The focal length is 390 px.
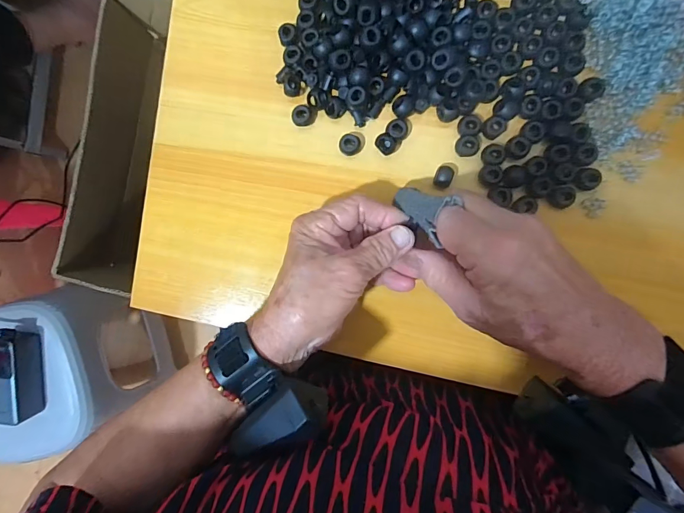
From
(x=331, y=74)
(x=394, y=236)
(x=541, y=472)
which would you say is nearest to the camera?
(x=394, y=236)

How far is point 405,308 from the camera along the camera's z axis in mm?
337

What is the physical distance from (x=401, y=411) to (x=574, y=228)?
0.654 ft

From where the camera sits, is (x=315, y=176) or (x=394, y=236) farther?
(x=315, y=176)

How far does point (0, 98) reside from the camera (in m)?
1.033

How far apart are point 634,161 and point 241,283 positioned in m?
0.329

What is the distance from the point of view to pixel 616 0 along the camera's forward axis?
0.299m

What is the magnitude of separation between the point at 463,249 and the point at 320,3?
231 millimetres

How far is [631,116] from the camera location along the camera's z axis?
1.019 feet

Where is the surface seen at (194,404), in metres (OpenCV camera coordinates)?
(-0.103, 0.103, 0.261)

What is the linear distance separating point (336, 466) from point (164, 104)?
33.1 cm

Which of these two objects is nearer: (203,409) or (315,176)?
(203,409)

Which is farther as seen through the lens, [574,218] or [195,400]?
[574,218]

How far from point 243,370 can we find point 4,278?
1.064m

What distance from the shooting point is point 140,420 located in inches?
10.30

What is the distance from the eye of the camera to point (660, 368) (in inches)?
9.18

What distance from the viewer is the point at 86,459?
0.254m

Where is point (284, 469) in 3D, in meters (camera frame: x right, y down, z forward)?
(-0.039, 0.142, 0.255)

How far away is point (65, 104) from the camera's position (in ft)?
2.902

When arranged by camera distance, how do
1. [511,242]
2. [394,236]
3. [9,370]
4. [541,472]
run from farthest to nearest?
[9,370], [541,472], [394,236], [511,242]

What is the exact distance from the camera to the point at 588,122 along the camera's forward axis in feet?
1.040

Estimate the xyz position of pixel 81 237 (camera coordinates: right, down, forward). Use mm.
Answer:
(-456, -32, 642)

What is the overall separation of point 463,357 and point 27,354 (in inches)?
24.86
